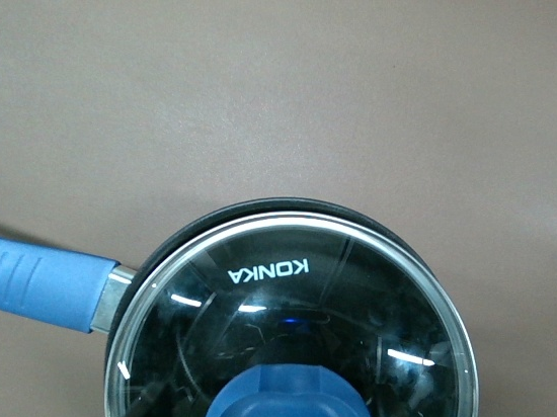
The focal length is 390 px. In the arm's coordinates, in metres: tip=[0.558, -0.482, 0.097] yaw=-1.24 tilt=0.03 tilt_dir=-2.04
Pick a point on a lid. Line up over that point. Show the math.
Lid: pixel (271, 287)
Where the gripper would land: (272, 395)
Offset right in the image ≈ 0.000 m
Offset up in the image ≈ 0.044 m
Image right, in the arm's axes = (cos(yaw), sin(yaw)) = (cos(-1.24), sin(-1.24)) = (0.325, -0.946)
Image up, in the arm's axes = (-sin(yaw), cos(yaw)) = (0.946, 0.325)
Move = offset right · image right + offset up · image up = 0.000 · (0.325, -0.946) + 0.044 · (0.946, 0.325) = (0.042, 0.014) m
Goal = tip + move = (0.558, -0.482) + (0.042, 0.014) = (0.600, -0.468) m
Distance to move = √(0.042² + 0.014²) = 0.044 m
Lined up to begin with (within 0.02 m)? 0.044 ≥ 0.02, so no
